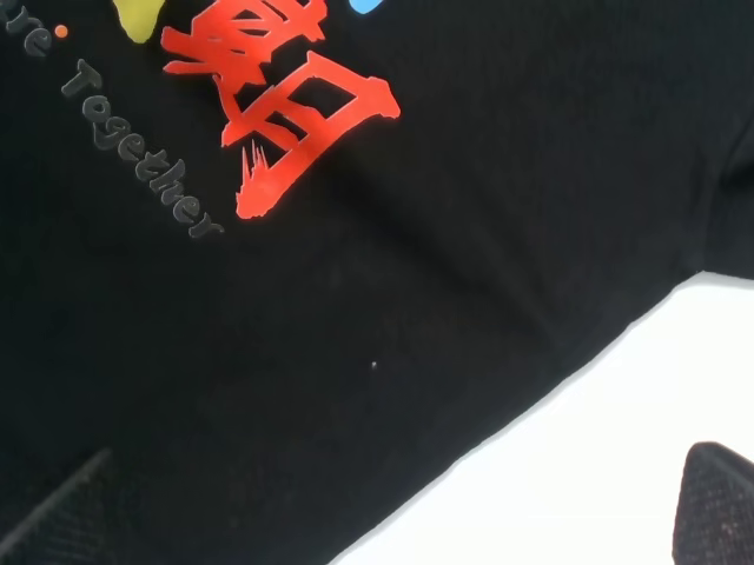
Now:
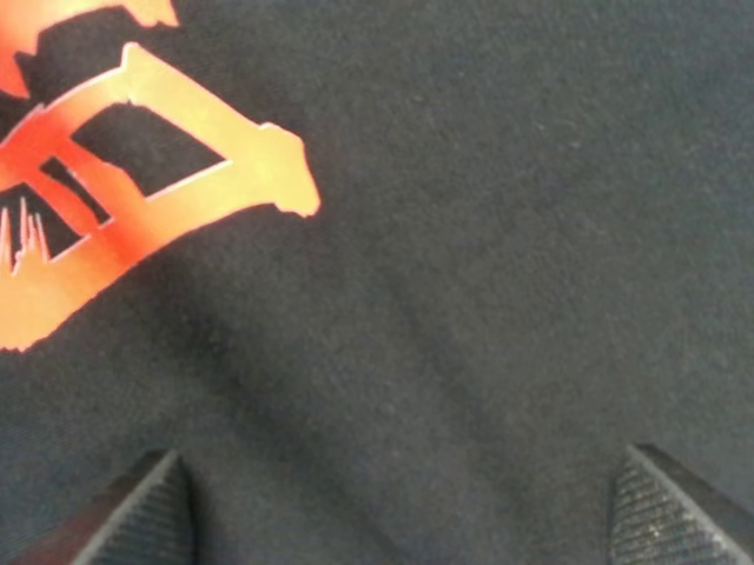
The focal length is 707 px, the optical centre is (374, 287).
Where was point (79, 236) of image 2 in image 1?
[286, 151]
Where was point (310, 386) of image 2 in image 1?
[405, 204]
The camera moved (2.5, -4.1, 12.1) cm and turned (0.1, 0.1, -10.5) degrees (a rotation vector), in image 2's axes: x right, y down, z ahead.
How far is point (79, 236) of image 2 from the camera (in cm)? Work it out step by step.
Match in image 1: (286, 151)
Lens distortion: small
Without the rotation = (286, 151) rotated by (-0.1, -0.1, 10.5) degrees = (311, 138)
Parallax in x = 311 − 79 = 232 px
Pixels from centre = 311 − 374 = -63 px
Depth = (focal length × move right − pixels from centre × move ahead) ÷ parallax = (707 × 2.5 − (-63) × 12.1) ÷ 232 = (1767.5 − (-762.3)) ÷ 232 = 2529.8 ÷ 232 = 10.9 cm
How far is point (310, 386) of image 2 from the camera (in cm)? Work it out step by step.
Match in image 1: (405, 204)
Lens distortion: small
Without the rotation = (405, 204) rotated by (-0.1, -0.1, 10.5) degrees = (418, 212)
Parallax in y = 212 − 386 = -174 px
Pixels from centre = 212 − 287 = -75 px
Depth = (focal length × move down − pixels from centre × move ahead) ÷ parallax = (707 × (-4.1) − (-75) × 12.1) ÷ (-174) = (-2898.7 − (-907.5)) ÷ (-174) = -1991.2 ÷ (-174) = 11.4 cm
